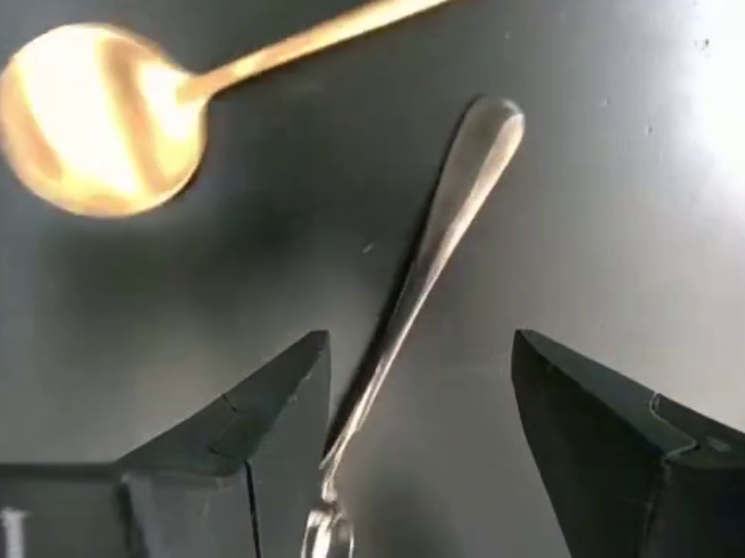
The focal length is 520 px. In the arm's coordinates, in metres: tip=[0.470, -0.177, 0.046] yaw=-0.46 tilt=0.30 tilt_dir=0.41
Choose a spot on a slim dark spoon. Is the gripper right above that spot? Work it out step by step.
Slim dark spoon: at (427, 248)
Where the gripper would land: (390, 311)
Error right in the picture ~ 0.011 m
Error up in the picture ~ 0.019 m
Picture right, in the arm's axes = (cos(yaw), sin(yaw)) = (cos(-0.46), sin(-0.46)) = (0.896, -0.444)
Picture up, in the arm's axes = (-sin(yaw), cos(yaw)) = (0.444, 0.896)
Move = error right * picture right + error up * picture up = 0.011 * (0.896, -0.444) + 0.019 * (0.444, 0.896) = (0.018, 0.012) m
Target = tip + move = (0.470, -0.177) + (0.018, 0.012) = (0.488, -0.165) m
Length of the move = sqrt(0.018**2 + 0.012**2) = 0.022 m
Lined up (within 0.02 m)? 0.022 >= 0.02, so no
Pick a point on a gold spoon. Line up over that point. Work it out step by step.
Gold spoon: at (95, 122)
Where the gripper would land: (390, 311)
Error right in the picture ~ -0.074 m
Error up in the picture ~ 0.050 m
Picture right, in the arm's axes = (cos(yaw), sin(yaw)) = (cos(-0.46), sin(-0.46)) = (0.896, -0.444)
Picture up, in the arm's axes = (-sin(yaw), cos(yaw)) = (0.444, 0.896)
Move = error right * picture right + error up * picture up = -0.074 * (0.896, -0.444) + 0.050 * (0.444, 0.896) = (-0.044, 0.078) m
Target = tip + move = (0.470, -0.177) + (-0.044, 0.078) = (0.426, -0.099) m
Length of the move = sqrt((-0.044)**2 + 0.078**2) = 0.090 m
Lined up already (within 0.02 m)? 0.090 >= 0.02, so no
